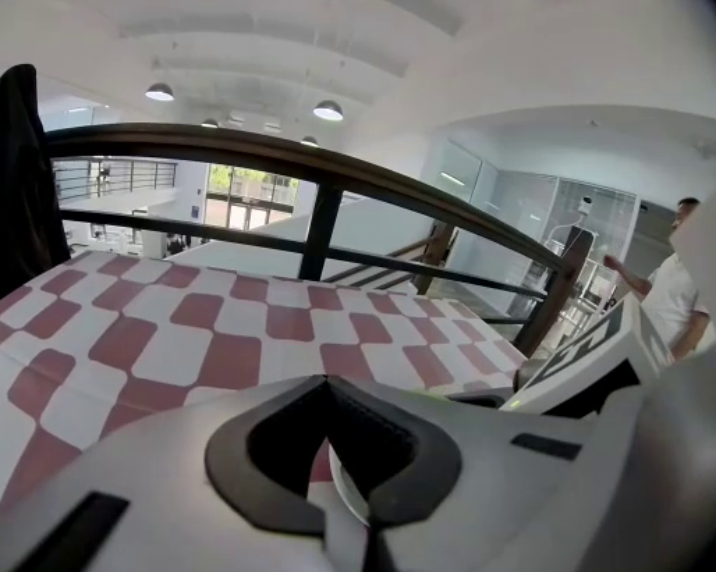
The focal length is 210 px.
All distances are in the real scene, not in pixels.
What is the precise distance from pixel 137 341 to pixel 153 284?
15.2 centimetres

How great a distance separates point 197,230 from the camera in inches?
17.25

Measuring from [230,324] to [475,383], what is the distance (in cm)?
41.7

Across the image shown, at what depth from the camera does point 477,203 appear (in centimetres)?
422.1

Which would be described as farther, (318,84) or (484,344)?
(318,84)

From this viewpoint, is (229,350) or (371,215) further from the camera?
(371,215)

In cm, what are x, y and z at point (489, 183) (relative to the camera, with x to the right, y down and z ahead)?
(295.5, -220.6, 405.2)

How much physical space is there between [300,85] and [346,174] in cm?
670.3

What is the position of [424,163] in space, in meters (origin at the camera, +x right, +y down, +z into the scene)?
(1.254, -2.201, 3.462)

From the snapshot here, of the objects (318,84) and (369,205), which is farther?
(318,84)

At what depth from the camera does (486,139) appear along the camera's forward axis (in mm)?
2760

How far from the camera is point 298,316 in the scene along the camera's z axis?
353 mm

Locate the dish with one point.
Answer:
[343, 491]

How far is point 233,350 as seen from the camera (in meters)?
0.240

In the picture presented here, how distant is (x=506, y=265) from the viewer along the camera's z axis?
4.056 meters

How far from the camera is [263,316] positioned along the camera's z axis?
321 millimetres

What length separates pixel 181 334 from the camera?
0.222 meters

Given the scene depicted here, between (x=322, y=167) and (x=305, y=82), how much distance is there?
21.302ft
